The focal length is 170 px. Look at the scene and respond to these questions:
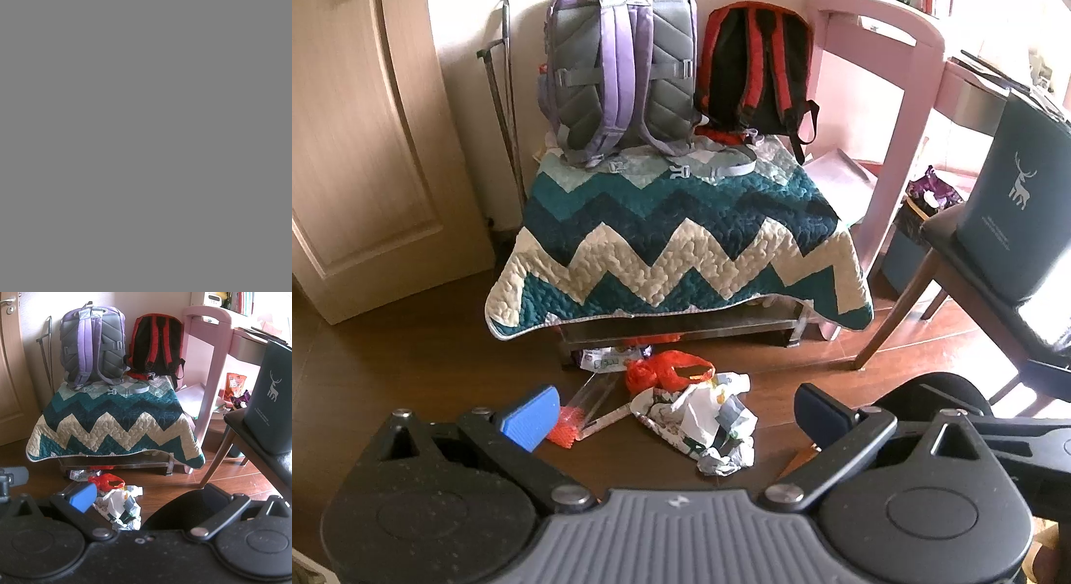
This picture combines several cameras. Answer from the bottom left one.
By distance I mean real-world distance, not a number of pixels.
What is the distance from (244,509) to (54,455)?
0.77m

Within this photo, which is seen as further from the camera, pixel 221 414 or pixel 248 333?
pixel 221 414

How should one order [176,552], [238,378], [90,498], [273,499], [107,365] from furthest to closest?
[238,378], [107,365], [90,498], [273,499], [176,552]

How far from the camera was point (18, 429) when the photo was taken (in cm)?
98.4

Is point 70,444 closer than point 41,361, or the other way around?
point 70,444

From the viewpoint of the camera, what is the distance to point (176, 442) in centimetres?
69.2

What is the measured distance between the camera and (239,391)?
3.187 feet

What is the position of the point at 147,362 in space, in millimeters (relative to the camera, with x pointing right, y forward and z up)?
(5, 818, 393)

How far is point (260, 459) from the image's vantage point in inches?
17.32

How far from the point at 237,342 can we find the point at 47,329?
981 millimetres

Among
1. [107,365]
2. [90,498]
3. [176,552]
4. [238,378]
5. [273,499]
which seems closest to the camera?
[176,552]

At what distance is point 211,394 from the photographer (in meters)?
0.58

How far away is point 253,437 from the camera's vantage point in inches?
18.30

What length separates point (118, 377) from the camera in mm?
831

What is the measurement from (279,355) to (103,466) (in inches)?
32.36

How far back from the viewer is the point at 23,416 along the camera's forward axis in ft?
3.11

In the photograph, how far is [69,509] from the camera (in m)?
0.07

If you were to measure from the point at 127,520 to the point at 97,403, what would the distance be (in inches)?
20.37

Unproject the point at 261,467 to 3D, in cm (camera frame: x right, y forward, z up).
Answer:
(38.0, 45.0, -9.3)

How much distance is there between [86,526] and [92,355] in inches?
29.55

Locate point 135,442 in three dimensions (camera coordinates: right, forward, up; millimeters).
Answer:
(-43, 679, -20)

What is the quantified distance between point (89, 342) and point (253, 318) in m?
0.82

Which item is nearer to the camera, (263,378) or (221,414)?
(263,378)
